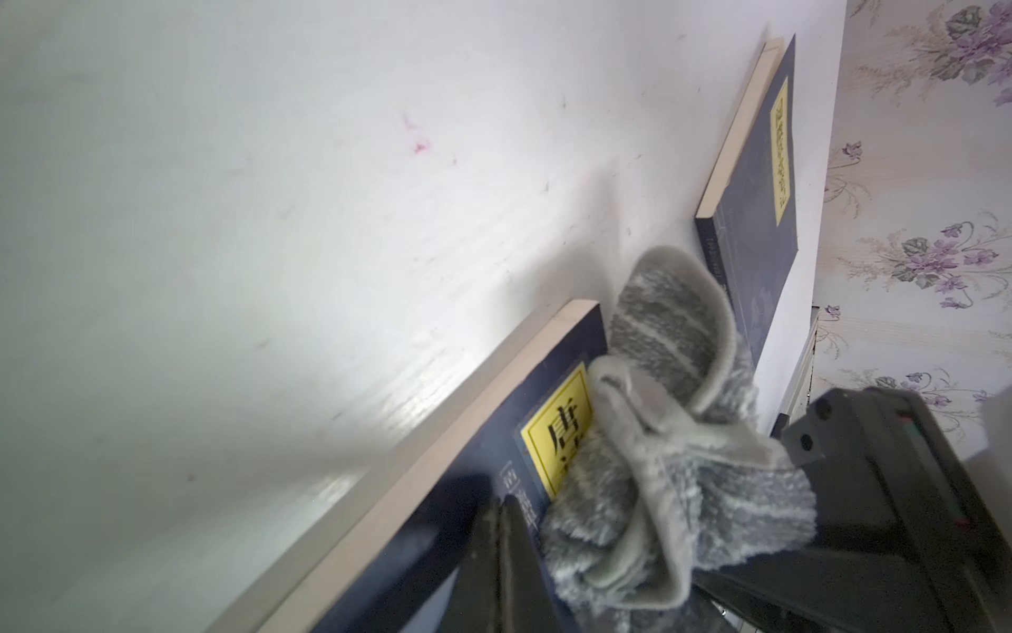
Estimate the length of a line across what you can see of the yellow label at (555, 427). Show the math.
Real span ≈ 3.4 cm
Edges: (536, 468), (585, 368)
Apparent span = √((585 − 536)² + (468 − 368)²) = 111 px
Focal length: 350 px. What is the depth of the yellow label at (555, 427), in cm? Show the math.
Distance from the camera = focal length × real span ÷ apparent span = 350 × 3.4 ÷ 111 = 10.7 cm
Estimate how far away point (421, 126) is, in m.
0.079
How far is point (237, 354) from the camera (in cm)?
6.5
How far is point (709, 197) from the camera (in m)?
0.193
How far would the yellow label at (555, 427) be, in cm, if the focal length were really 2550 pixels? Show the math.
Distance from the camera = focal length × real span ÷ apparent span = 2550 × 3.4 ÷ 111 = 78.1 cm
